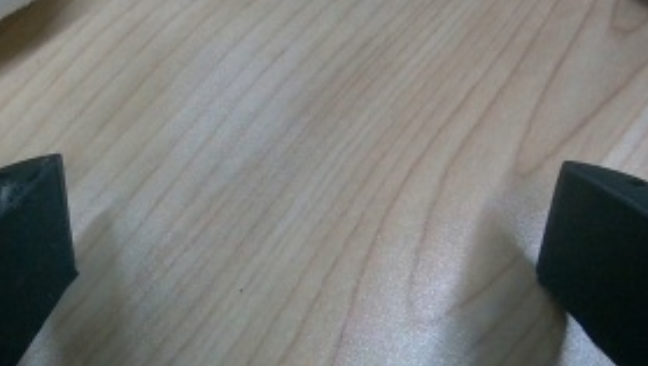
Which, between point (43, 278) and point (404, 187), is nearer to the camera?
point (43, 278)

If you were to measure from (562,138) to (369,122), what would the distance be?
0.140 feet

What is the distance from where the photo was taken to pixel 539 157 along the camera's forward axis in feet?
0.379

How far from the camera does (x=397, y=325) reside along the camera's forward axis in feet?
0.319

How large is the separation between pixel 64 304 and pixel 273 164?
0.049 meters

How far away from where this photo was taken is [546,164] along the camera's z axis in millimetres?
115

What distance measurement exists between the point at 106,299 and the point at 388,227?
57mm

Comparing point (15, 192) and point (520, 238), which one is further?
point (520, 238)

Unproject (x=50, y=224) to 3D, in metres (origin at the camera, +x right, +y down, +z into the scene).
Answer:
(-0.043, 0.007, 0.075)

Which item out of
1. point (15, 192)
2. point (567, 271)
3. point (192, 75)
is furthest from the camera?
point (192, 75)

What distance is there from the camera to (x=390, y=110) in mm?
116

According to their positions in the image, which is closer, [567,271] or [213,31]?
[567,271]

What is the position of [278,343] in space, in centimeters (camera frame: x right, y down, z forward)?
(-0.9, 2.9, 9.3)

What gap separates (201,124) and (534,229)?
0.072 metres

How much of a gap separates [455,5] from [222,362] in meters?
0.100

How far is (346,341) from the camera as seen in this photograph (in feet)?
0.311

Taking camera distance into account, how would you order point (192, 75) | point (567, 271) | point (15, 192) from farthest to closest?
point (192, 75) → point (567, 271) → point (15, 192)

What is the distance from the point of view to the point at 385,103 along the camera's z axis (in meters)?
0.116

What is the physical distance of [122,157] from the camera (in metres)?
0.103

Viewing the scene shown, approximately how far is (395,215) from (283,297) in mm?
28

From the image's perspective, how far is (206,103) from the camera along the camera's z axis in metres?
0.110

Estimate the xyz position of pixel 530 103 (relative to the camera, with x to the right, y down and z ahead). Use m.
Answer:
(0.046, -0.018, 0.121)

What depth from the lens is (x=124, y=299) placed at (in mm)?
92
